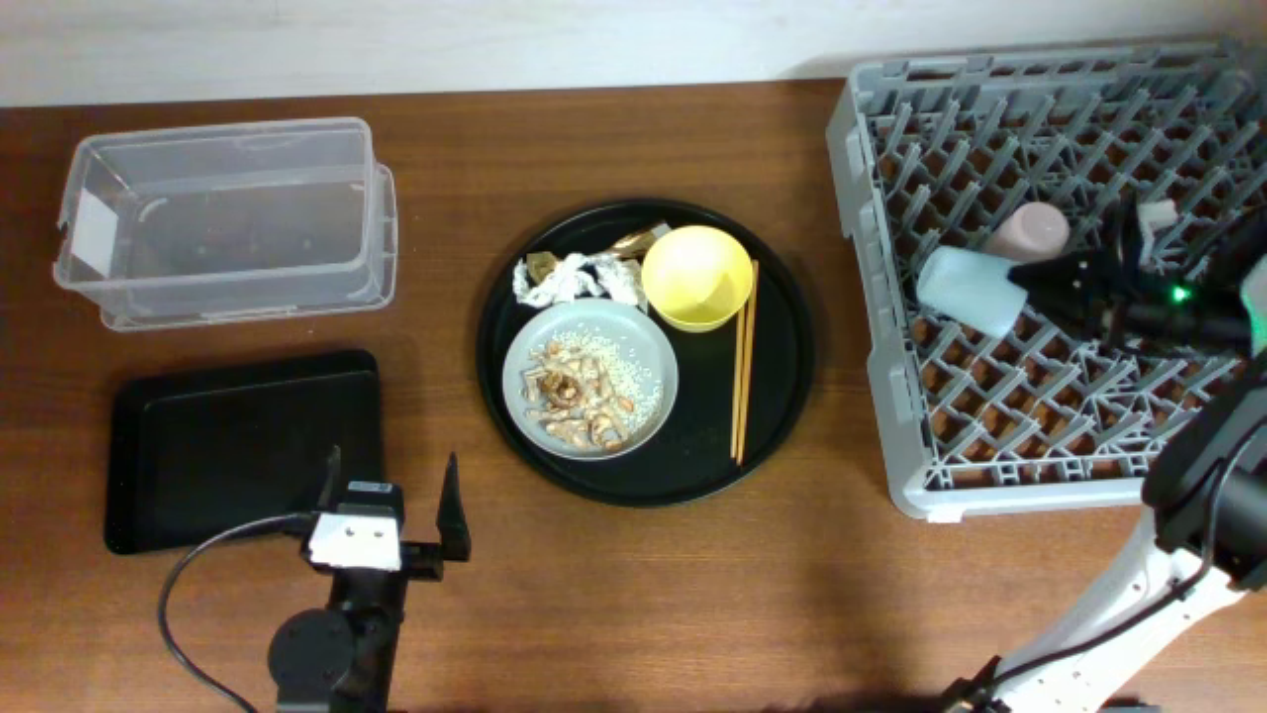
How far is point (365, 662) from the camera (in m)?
0.620
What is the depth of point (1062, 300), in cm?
79.6
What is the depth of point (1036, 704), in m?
0.660
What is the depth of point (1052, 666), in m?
0.645
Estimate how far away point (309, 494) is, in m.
0.724
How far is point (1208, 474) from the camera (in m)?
0.544
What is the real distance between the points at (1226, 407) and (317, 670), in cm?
59.6
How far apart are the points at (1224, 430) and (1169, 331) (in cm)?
25.5
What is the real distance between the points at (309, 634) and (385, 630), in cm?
8.7
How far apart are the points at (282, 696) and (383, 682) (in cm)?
9.7
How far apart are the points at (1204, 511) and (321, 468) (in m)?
0.635
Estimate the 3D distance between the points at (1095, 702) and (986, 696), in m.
0.079
